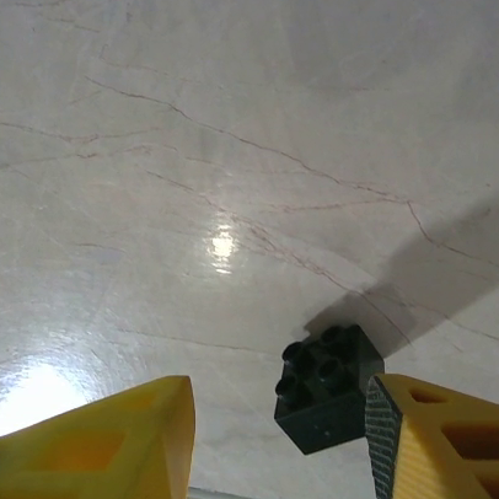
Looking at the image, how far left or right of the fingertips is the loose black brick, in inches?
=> Right by 0.6 inches.
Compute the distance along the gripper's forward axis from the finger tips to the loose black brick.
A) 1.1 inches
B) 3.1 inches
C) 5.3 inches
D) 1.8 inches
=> D)
